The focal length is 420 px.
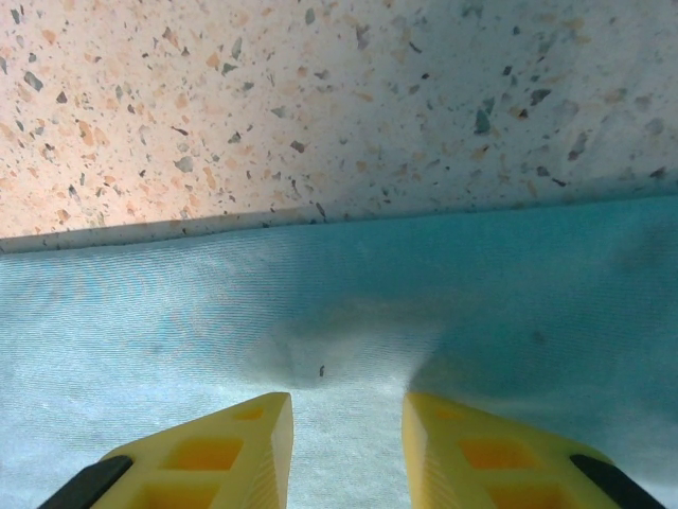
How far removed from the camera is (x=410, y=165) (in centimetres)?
7.8

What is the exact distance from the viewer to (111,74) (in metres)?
0.087

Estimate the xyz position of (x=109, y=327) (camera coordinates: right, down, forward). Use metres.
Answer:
(-0.061, 0.018, 0.109)

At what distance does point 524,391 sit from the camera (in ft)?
0.285

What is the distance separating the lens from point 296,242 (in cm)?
8.8

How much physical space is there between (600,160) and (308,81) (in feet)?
0.172

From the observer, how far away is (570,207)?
7.2cm

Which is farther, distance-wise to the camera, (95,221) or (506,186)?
(95,221)

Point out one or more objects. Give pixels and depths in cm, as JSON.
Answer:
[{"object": "cloth", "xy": [318, 308], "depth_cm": 9.2}]

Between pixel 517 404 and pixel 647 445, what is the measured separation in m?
0.028

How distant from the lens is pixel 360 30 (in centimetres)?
7.0

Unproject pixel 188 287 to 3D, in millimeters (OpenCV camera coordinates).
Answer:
(-37, 7, 101)

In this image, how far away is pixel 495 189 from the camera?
7.5cm

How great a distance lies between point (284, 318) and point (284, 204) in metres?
0.026

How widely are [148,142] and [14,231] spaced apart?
2.25 inches

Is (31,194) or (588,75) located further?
(31,194)

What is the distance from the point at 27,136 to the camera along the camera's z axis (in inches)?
3.92

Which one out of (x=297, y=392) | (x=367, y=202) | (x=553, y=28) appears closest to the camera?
(x=553, y=28)
